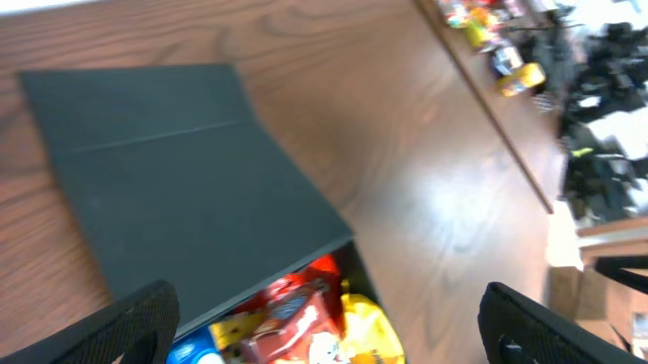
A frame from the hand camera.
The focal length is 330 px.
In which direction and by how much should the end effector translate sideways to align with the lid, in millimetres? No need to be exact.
left: 100mm

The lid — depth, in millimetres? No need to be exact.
271mm

